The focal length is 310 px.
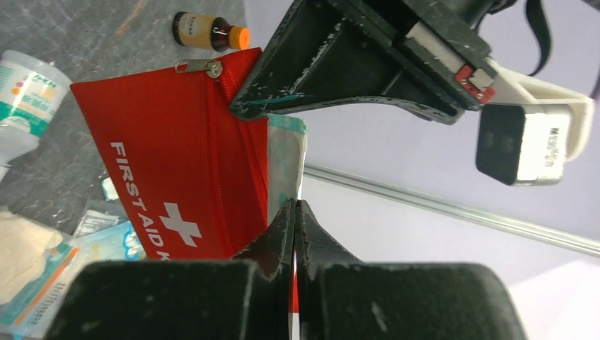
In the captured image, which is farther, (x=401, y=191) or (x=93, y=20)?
(x=401, y=191)

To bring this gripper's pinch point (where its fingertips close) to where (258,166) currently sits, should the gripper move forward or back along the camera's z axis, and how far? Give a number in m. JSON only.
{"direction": "forward", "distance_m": 0.028}

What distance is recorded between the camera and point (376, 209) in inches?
33.99

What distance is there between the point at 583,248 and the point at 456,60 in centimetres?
92.3

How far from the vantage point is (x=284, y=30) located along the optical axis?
0.508 ft

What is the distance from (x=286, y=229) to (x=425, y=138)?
27.64 inches

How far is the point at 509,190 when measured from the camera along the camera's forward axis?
74.8 centimetres

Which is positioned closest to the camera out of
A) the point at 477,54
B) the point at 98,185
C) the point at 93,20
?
the point at 477,54

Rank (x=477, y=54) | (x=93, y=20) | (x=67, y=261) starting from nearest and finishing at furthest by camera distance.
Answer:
(x=477, y=54)
(x=93, y=20)
(x=67, y=261)

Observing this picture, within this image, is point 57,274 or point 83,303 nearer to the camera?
point 83,303

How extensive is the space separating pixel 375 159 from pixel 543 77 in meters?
0.390

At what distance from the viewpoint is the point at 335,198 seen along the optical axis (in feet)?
2.908

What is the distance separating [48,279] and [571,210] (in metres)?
1.001

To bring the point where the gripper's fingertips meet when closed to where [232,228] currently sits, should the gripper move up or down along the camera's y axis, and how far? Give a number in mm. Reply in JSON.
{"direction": "down", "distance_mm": 22}

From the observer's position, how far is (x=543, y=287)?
73.4 centimetres

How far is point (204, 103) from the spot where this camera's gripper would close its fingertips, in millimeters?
78

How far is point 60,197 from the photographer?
318 mm

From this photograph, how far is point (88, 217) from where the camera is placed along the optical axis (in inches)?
13.78

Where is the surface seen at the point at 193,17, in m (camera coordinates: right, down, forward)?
(-0.138, -0.202, 0.401)

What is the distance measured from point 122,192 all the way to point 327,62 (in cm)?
16.9

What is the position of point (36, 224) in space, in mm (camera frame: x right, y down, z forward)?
(-250, 51, 290)

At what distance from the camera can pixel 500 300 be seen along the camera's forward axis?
32 millimetres

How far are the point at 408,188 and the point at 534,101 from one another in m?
0.745

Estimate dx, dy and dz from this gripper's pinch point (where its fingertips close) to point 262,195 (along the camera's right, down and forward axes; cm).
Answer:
(-2.0, -0.2, 3.4)

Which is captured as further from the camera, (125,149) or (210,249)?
(210,249)

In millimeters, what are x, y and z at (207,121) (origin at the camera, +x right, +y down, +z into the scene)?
(-52, -28, 175)

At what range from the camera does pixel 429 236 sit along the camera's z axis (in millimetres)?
811
